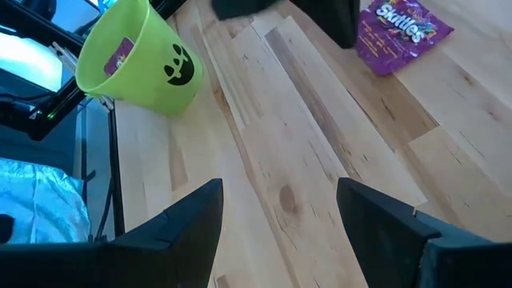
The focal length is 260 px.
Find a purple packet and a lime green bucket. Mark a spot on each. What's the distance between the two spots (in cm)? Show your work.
Purple packet: pixel (401, 29), depth ≈ 25.9 cm
Lime green bucket: pixel (155, 80), depth ≈ 33.5 cm
Gap across the image ≈ 28.0 cm
Depth gap = 33.5 − 25.9 = 7.6 cm
Straight-line distance = √(gap across the image² + depth gap²) = √(28.0² + 7.6²) = 29.0 cm
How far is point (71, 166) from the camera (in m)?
2.169
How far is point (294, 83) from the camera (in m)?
0.309
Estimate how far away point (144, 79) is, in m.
0.323
